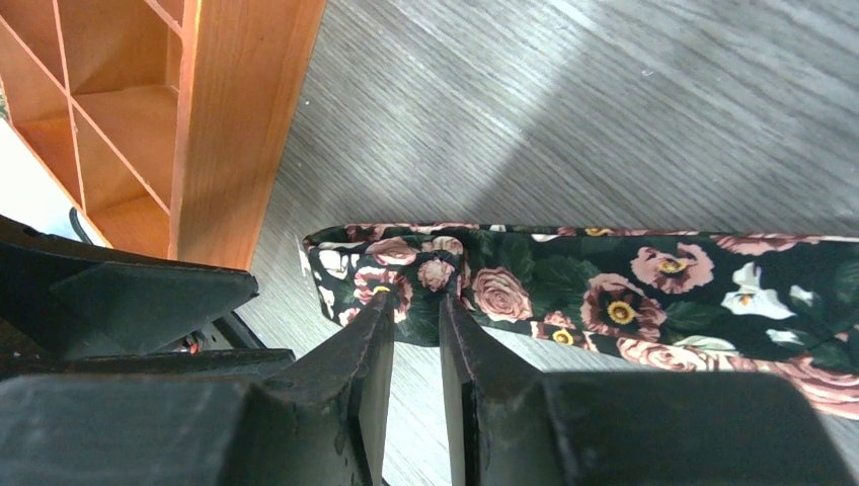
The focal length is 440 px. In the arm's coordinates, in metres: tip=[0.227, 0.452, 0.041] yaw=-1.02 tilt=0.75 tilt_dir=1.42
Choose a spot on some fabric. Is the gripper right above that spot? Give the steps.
Fabric: pixel (681, 301)
Going straight down, the gripper lands at: (415, 301)
Gap right in the image ≈ 0.076 m
Gap up in the image ≈ 0.018 m
Image right, in the arm's axes = (cos(yaw), sin(yaw)) = (cos(-1.02), sin(-1.02)) = (0.523, -0.852)
Image up, in the arm's axes = (-sin(yaw), cos(yaw)) = (0.852, 0.523)
Move = gap right * image right + gap up * image up = 0.076 * (0.523, -0.852) + 0.018 * (0.852, 0.523) = (0.055, -0.055) m
Target = tip + move = (0.227, 0.452) + (0.055, -0.055) = (0.282, 0.397) m
Distance to move = sqrt(0.055^2 + (-0.055)^2) = 0.078 m
Lined up (within 0.02 m)? 0.078 >= 0.02, so no
